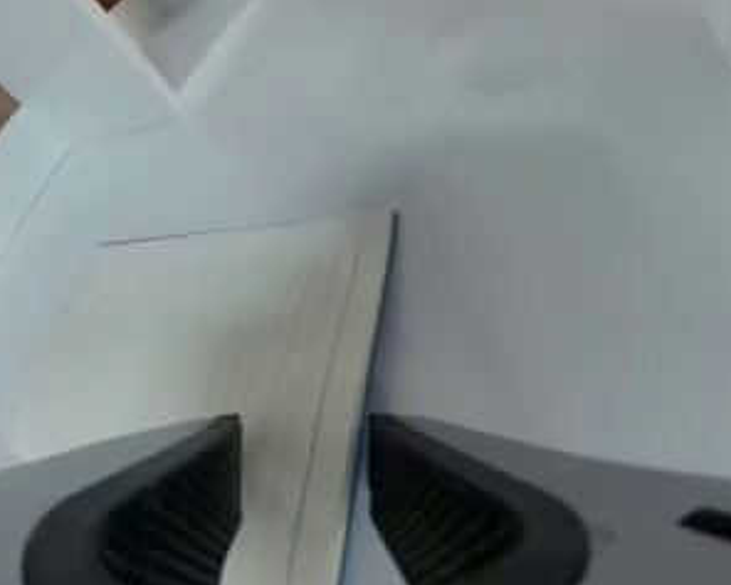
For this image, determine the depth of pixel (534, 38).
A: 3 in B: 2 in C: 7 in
C
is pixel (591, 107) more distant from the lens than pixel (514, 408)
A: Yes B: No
A
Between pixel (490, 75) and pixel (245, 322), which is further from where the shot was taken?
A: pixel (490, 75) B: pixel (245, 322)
A
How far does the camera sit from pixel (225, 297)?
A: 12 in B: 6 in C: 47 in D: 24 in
B
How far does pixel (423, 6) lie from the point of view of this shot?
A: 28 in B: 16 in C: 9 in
C
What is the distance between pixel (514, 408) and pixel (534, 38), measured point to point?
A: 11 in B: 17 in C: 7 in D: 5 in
C
